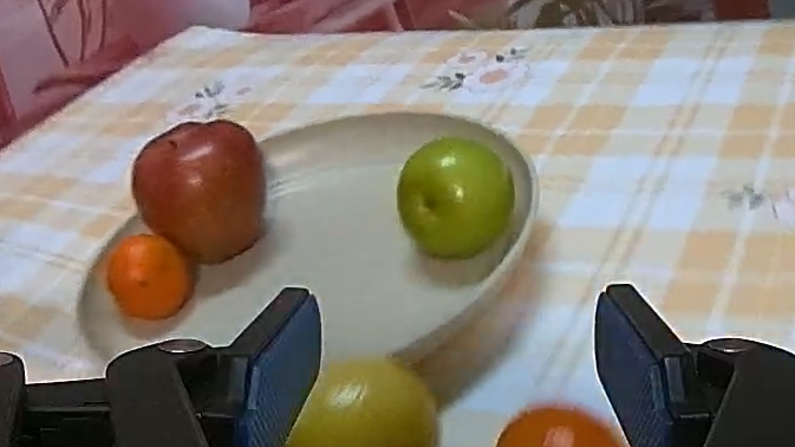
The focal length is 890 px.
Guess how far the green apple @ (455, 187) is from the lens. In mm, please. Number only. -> 330
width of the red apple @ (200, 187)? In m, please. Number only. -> 0.058
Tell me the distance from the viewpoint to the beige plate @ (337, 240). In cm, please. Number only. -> 37.5
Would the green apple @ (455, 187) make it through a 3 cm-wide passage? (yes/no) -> no
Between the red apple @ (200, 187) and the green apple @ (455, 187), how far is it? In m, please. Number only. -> 0.107
